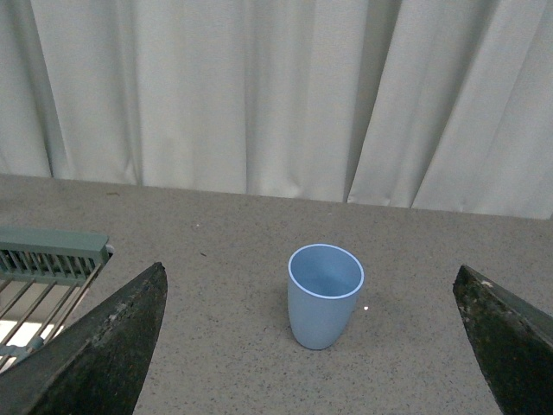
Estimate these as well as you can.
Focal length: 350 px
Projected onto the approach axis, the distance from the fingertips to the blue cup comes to 24.0 cm.
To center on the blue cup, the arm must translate right.
